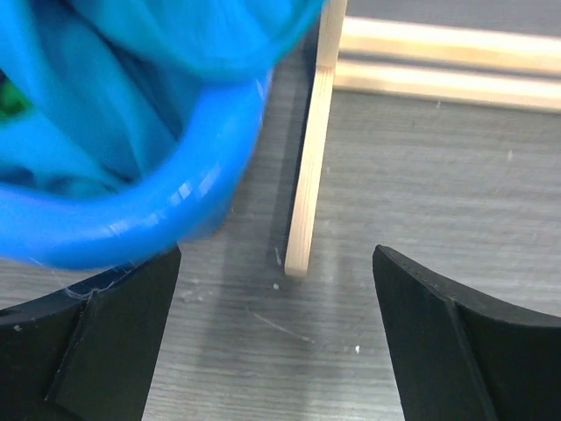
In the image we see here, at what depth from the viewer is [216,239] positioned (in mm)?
206

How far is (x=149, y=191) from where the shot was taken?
8.2 centimetres

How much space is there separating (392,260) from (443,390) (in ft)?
0.156

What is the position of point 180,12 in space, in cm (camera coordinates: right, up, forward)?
(-2.5, 4.9, 8.3)

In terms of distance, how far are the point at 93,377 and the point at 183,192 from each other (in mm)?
49

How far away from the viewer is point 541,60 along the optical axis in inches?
7.88

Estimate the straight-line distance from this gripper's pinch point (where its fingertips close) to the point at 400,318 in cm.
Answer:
5.7

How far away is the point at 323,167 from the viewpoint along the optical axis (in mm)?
219

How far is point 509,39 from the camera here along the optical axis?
7.59 inches

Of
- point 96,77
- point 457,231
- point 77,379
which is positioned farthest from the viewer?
point 457,231

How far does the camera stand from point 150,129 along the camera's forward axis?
4.36 inches

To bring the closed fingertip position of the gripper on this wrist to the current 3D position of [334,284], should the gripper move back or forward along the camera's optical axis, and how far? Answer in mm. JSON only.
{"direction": "forward", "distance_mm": 47}

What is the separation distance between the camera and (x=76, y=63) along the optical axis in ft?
0.316

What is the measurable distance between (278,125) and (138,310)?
6.15 inches

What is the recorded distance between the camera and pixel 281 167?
21.9cm

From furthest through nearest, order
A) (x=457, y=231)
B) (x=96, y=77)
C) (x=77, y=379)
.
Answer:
(x=457, y=231), (x=96, y=77), (x=77, y=379)

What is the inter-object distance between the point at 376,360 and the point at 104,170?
160mm

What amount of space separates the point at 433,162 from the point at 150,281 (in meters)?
0.183

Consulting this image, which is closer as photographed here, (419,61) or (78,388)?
(78,388)

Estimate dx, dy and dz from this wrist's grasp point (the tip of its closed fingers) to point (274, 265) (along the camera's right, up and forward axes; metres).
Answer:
(-0.001, -0.014, 0.051)

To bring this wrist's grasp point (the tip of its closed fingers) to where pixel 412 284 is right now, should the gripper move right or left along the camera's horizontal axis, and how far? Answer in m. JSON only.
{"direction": "right", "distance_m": 0.043}

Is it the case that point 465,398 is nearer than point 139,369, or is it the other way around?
point 465,398

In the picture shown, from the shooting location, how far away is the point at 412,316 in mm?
107

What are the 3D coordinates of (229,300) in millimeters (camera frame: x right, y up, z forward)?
(-29, -50, 195)

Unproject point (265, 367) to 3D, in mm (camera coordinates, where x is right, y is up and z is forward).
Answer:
(-8, -83, 184)

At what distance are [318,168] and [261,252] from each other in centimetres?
5.9

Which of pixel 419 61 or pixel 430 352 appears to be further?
pixel 419 61
